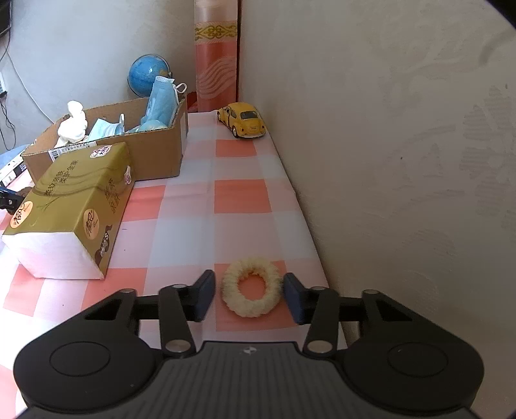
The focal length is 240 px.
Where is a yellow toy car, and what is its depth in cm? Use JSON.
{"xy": [241, 117], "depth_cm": 33.7}
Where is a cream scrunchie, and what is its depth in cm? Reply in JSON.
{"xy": [244, 307], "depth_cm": 14.8}
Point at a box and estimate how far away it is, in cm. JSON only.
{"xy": [61, 233], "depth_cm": 12.5}
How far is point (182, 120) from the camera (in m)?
0.284
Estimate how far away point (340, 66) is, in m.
0.137
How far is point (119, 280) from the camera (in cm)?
16.7
